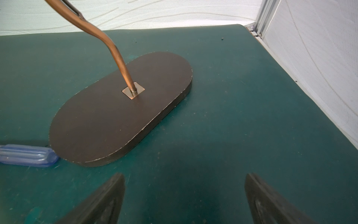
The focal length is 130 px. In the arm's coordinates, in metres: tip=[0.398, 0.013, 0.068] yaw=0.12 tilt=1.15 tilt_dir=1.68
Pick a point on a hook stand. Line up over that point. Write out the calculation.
Hook stand: at (116, 112)
Going straight down, the gripper lands at: (183, 195)
Offset right in the image ~ -0.094 m
Offset up in the image ~ 0.088 m
Image right, in the arm's axes = (cos(yaw), sin(yaw)) = (cos(0.12), sin(0.12)) = (0.993, 0.120)
Image up, in the arm's axes = (-sin(yaw), cos(yaw)) = (-0.120, 0.993)
Move = offset right * image right + offset up * image up = -0.094 * (0.993, 0.120) + 0.088 * (-0.120, 0.993) = (-0.104, 0.076) m
New position = tip + move = (0.398, 0.013) + (-0.104, 0.076) = (0.294, 0.089) m
Distance to move = sqrt((-0.104)**2 + 0.076**2) = 0.129 m
Lined up to begin with (within 0.02 m)? 0.129 >= 0.02, so no
